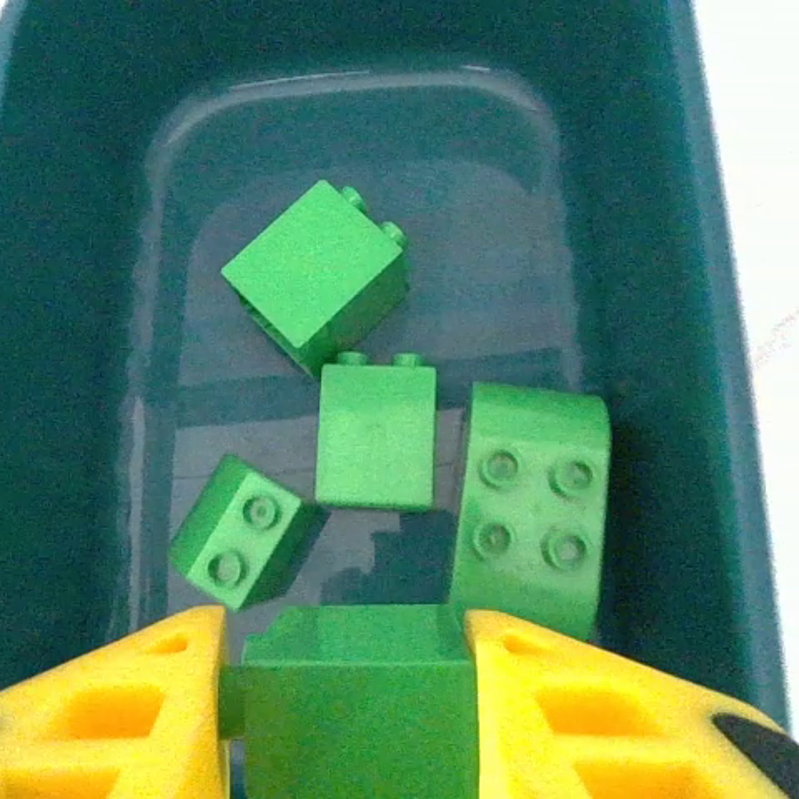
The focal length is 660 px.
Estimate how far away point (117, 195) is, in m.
0.21
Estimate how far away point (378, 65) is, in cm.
21.3
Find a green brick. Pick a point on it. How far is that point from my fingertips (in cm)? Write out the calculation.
Where the fingertips would meet: pixel (348, 648), depth ~ 9.3 cm
Green brick: pixel (322, 273), depth ~ 17.1 cm
Ahead = object depth - fingertip depth = 17.1 - 9.3 = 7.8 cm
Right of the fingertips ~ -0.6 cm
Down from the fingertips ~ -6.9 cm
Total distance = sqrt(ahead**2 + right**2 + down**2) = sqrt(7.8**2 + (-0.6)**2 + (-6.9)**2) = 10.4 cm
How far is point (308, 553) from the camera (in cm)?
18.9
